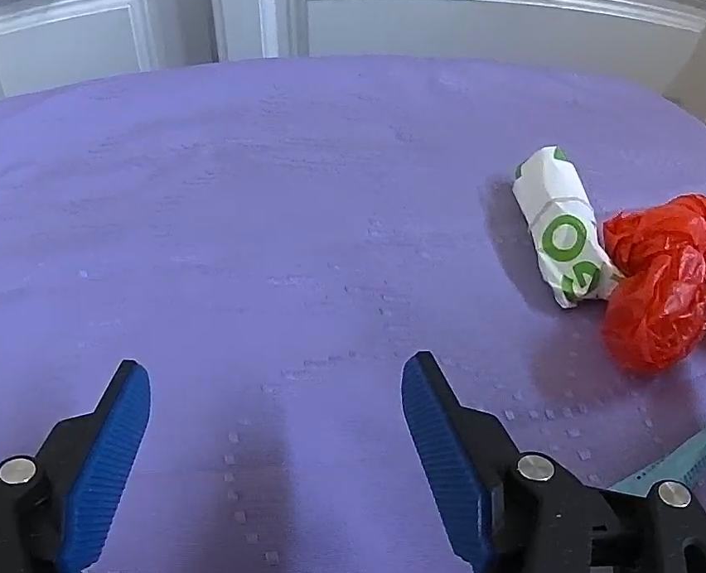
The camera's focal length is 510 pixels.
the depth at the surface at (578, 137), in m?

It's roughly 0.287 metres from the lens.

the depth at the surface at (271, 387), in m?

It's roughly 0.164 metres from the lens.

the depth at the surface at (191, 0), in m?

It's roughly 0.468 metres from the lens.

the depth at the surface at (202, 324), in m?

It's roughly 0.180 metres from the lens.

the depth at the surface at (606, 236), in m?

It's roughly 0.188 metres from the lens.

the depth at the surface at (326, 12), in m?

It's roughly 0.475 metres from the lens.

